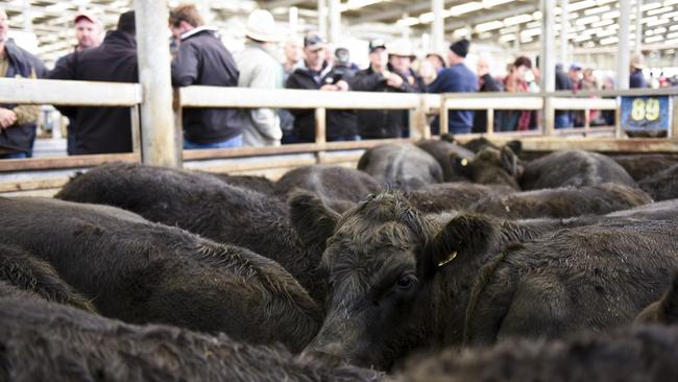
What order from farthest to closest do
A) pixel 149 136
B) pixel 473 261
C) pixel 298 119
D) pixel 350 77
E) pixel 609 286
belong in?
pixel 350 77 → pixel 298 119 → pixel 149 136 → pixel 473 261 → pixel 609 286

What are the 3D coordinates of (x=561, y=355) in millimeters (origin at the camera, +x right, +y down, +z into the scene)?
(320, 236, 1041)

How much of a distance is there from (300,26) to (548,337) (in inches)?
862

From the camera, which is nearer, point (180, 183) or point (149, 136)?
point (180, 183)

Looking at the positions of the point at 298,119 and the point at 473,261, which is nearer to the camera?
the point at 473,261

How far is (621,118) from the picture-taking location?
913cm

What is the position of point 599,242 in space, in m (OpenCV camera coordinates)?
(1.14, 0.23, 3.17)

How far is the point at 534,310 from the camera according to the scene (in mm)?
2902

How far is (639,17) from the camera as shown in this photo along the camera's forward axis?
16.9 metres

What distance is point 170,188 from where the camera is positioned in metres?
4.94

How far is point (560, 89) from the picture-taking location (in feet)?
54.3

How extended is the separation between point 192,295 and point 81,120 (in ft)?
12.1

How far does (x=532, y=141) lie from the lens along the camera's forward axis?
9617 millimetres

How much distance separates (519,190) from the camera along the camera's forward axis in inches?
316

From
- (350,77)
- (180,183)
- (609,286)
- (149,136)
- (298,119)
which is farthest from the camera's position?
(350,77)

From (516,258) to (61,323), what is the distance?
2082 mm

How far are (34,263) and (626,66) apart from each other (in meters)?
14.0

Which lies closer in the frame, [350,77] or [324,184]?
[324,184]

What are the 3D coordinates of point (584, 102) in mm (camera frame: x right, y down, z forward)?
(4935, -1771, 14555)

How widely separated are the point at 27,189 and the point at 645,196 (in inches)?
186

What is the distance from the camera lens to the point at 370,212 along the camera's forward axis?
11.6 ft

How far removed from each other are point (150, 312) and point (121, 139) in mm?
3341

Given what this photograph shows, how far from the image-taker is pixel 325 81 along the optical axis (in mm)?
9578
